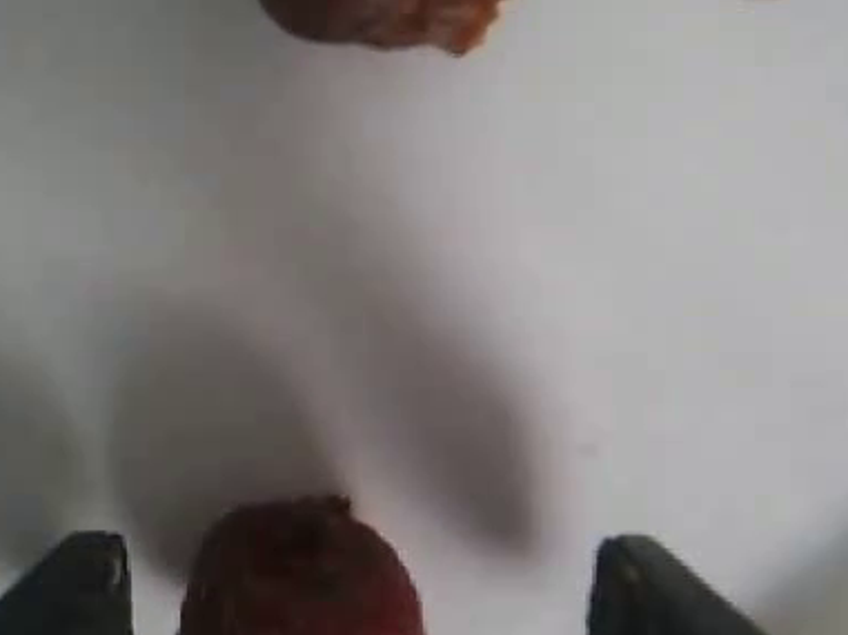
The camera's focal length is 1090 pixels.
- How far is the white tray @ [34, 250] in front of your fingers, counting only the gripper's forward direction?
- 0.017 meters.
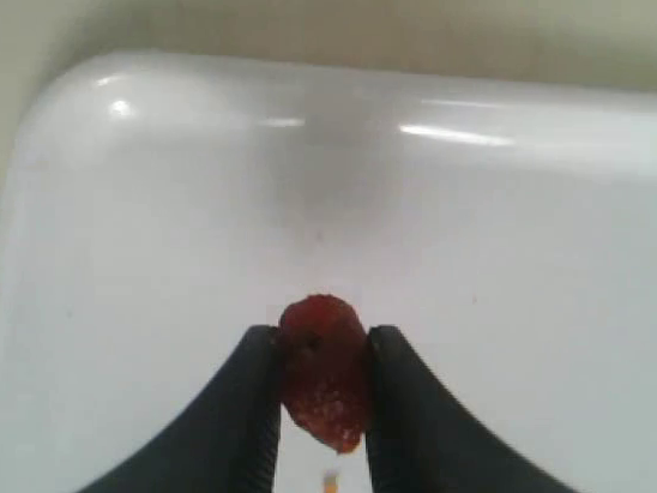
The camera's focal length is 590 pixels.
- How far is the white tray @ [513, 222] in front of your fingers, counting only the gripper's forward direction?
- 0.041 meters.
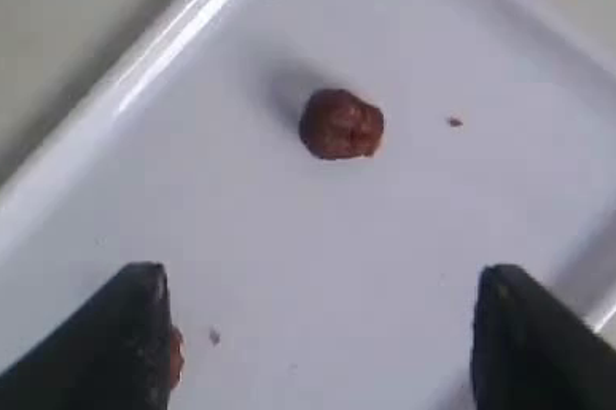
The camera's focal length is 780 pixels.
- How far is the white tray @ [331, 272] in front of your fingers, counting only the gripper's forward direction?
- 0.150 meters.
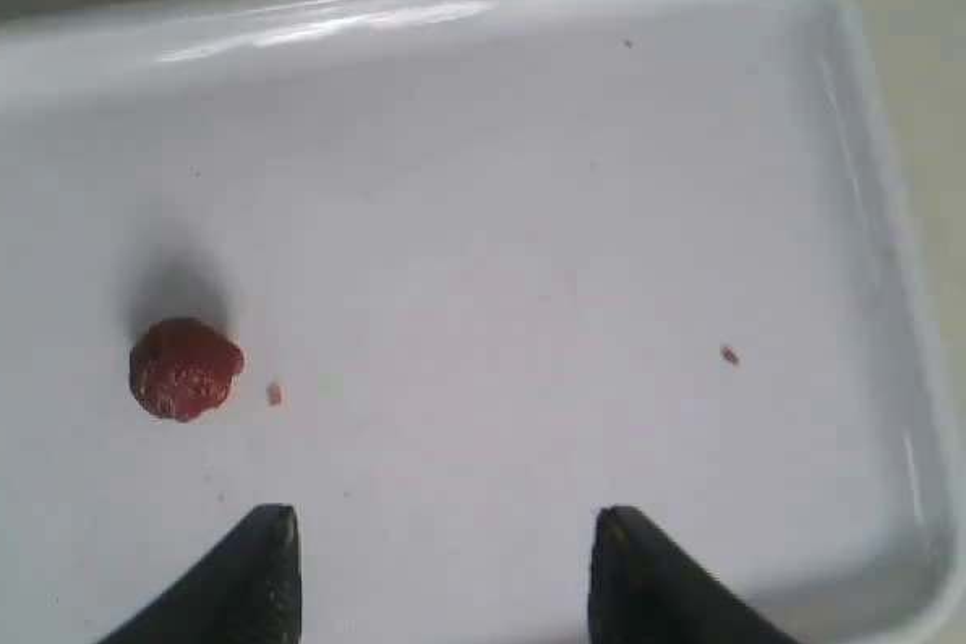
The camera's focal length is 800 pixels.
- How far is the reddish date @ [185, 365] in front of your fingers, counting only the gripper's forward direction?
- 0.069 meters.
